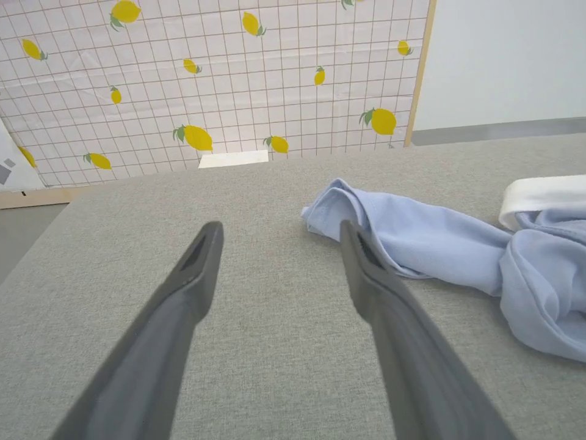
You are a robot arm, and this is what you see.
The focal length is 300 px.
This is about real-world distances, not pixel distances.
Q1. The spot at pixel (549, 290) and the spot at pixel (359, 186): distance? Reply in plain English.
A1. 0.211 meters

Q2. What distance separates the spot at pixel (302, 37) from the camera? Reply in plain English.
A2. The camera is 0.771 meters from the spot at pixel (302, 37).

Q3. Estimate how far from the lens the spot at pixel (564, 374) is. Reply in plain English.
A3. I'd estimate 0.206 meters.

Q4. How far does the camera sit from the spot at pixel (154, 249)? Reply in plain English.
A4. Maybe 0.306 meters.

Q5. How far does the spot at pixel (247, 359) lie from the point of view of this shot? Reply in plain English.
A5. Roughly 0.216 meters from the viewpoint.

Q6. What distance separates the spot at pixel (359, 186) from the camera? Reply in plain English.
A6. 0.379 meters or so.

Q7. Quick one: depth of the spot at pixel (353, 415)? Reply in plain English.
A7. It's 0.191 meters away.

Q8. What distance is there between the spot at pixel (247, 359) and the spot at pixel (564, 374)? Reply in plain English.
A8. Straight line: 0.214 meters.

